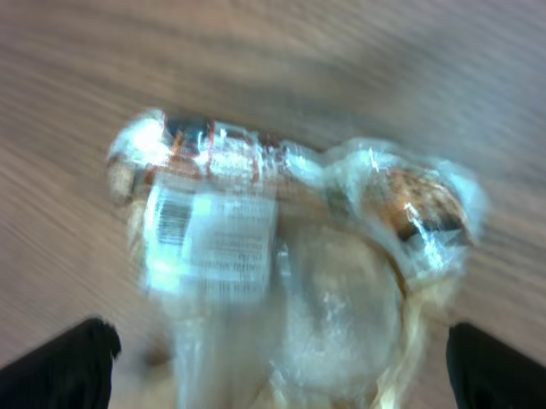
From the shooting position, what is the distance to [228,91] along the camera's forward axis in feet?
0.569

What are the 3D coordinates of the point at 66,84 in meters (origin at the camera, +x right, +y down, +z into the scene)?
(-0.107, -0.062, 0.194)

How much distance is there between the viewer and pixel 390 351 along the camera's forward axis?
0.176 metres

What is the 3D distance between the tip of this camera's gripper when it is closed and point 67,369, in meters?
0.049

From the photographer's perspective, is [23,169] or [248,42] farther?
[23,169]

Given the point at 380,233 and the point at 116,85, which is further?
the point at 116,85

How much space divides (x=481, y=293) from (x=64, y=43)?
236mm

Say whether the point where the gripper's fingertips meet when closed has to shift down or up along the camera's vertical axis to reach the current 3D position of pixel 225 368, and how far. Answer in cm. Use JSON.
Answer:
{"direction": "down", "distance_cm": 5.4}

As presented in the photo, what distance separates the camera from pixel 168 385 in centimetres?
21.2

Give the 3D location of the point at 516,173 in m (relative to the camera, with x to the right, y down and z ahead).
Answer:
(0.102, -0.013, 0.149)

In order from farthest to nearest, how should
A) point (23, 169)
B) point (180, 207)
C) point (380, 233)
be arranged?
1. point (23, 169)
2. point (380, 233)
3. point (180, 207)

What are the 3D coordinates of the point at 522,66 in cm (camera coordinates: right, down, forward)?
(10.0, -5.5, 14.2)

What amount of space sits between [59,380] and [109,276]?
0.148 m

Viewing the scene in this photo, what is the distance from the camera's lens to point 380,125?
0.159 metres

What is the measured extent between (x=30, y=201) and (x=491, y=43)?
24.4 cm

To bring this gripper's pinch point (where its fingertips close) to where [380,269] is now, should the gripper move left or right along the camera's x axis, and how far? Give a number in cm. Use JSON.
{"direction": "right", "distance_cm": 4.7}

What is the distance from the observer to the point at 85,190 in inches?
7.97

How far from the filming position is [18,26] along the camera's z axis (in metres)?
0.195

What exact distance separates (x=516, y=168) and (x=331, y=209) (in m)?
0.079

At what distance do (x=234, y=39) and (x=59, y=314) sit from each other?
186 mm

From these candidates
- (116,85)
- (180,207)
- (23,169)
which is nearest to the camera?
(180,207)

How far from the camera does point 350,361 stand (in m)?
0.182

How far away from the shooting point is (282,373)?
0.630 ft

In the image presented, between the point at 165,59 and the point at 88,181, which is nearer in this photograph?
the point at 165,59

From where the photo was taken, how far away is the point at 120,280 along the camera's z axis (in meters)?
0.207

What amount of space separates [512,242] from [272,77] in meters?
0.128

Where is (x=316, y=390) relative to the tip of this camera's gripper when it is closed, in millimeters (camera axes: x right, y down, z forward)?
(19, 62, 94)
